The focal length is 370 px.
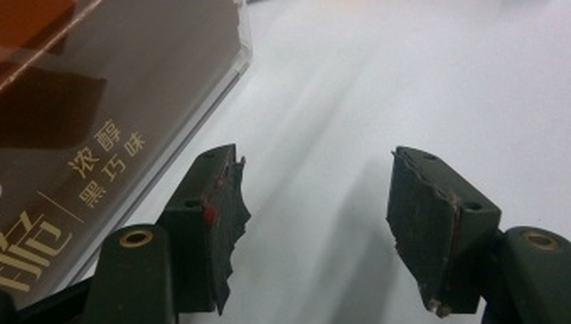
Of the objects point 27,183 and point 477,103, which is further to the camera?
point 477,103

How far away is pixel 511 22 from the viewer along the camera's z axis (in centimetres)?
15.4

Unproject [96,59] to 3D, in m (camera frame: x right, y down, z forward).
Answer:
(-0.043, -0.023, 0.082)

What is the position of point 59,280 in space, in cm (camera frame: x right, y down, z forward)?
(-6.1, 3.2, 9.7)

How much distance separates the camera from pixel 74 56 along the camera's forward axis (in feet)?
0.251

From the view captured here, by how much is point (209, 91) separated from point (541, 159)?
116 millimetres

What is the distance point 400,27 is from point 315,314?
0.119 metres

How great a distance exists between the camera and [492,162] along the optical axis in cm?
12.4

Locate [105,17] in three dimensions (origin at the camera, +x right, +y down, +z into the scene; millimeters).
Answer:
(-40, -32, 79)

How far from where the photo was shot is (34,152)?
0.076 m

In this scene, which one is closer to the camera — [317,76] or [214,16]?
[214,16]

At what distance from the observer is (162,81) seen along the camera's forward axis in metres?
0.104

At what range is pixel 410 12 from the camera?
0.521ft

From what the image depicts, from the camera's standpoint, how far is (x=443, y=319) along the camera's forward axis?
0.101m

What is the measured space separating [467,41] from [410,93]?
0.038 meters

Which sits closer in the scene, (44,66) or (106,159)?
(44,66)

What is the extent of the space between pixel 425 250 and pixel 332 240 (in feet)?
0.132

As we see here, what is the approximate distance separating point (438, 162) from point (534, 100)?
0.080 m

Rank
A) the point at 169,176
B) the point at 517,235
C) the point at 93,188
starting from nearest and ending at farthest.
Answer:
1. the point at 517,235
2. the point at 93,188
3. the point at 169,176

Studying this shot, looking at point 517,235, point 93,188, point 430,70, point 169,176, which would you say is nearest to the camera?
point 517,235

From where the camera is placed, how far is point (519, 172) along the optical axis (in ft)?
0.399

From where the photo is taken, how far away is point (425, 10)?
6.26 inches

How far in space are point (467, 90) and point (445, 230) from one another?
0.294ft
